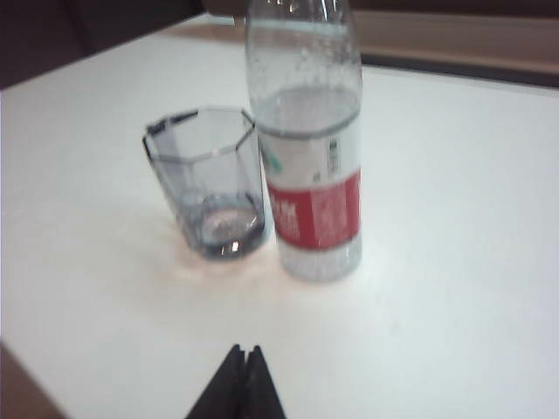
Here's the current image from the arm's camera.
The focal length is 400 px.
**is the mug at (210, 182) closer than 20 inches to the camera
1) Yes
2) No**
1

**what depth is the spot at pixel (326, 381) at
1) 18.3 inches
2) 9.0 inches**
2

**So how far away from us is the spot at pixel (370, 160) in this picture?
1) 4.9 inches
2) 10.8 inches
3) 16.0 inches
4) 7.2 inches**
3

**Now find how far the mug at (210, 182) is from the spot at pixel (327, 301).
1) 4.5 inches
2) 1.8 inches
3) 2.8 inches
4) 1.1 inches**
1

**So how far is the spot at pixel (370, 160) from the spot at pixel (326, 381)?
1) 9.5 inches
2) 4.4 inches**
1

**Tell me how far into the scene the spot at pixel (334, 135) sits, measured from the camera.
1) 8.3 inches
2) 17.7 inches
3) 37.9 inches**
1

